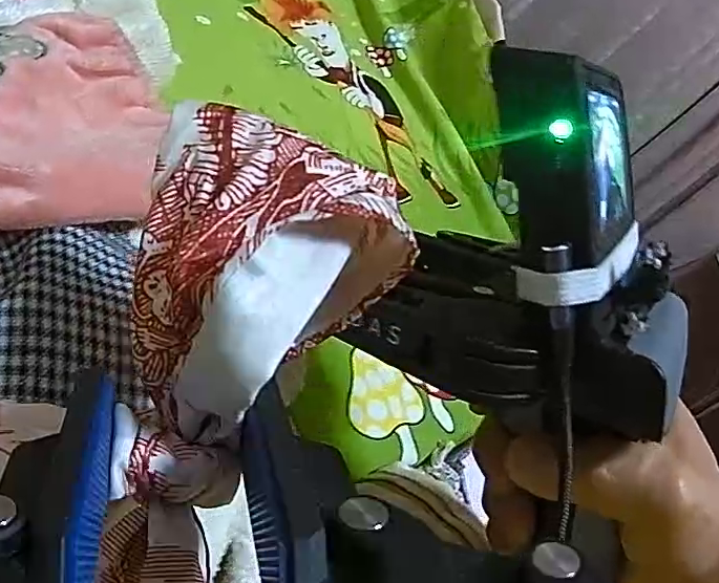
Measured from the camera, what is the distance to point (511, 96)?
179 mm

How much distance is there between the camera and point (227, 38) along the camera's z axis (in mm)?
446

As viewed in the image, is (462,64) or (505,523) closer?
(505,523)

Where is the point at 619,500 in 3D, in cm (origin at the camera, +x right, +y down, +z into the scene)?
(8.8, 6.7, 19.2)

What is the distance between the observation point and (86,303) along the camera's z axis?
0.15 metres

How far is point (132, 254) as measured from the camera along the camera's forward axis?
0.18m

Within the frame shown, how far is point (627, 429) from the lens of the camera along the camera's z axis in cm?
17.7

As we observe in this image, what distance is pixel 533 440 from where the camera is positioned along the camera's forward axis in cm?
21.0

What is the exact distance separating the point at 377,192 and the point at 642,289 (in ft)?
0.38

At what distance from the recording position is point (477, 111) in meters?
0.61

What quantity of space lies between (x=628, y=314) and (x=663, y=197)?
1.79 metres

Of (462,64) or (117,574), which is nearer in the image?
(117,574)

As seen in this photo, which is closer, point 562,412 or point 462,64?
point 562,412

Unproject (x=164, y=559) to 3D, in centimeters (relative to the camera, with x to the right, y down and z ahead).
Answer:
(-3.3, 5.0, 10.8)

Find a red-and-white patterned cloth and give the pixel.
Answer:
[247,218]

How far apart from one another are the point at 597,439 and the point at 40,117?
0.662 feet

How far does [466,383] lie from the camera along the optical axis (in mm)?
188

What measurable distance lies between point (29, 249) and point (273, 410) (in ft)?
0.30
